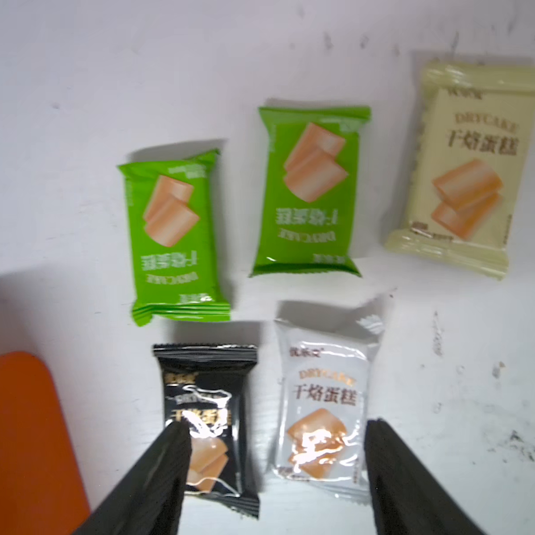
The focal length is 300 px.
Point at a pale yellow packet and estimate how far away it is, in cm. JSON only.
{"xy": [483, 101], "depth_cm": 13.1}
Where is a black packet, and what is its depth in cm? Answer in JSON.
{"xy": [203, 370], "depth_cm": 15.3}
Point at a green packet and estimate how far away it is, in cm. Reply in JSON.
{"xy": [314, 147], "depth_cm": 14.0}
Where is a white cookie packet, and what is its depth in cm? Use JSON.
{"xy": [319, 455], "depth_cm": 14.8}
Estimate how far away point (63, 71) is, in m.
0.165
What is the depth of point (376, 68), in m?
0.149
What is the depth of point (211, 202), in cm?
16.1
